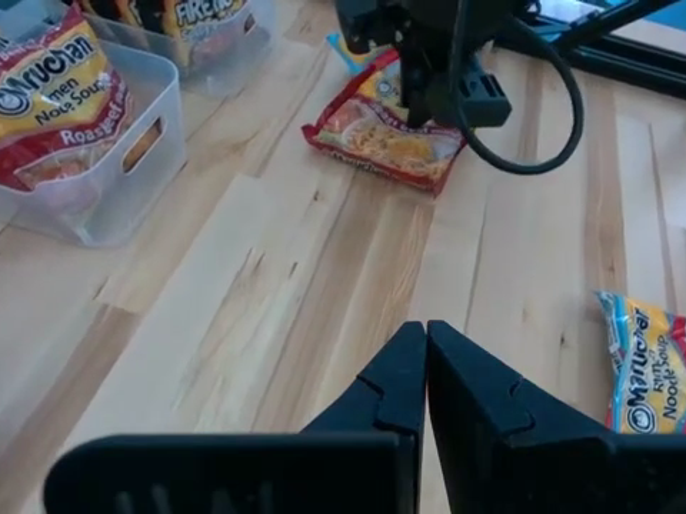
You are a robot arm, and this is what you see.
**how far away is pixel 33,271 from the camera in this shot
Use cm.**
34.7

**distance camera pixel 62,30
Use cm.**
33.6

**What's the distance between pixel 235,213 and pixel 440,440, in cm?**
32.9

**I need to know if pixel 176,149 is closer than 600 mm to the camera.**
Yes.

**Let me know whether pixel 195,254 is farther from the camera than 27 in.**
No.

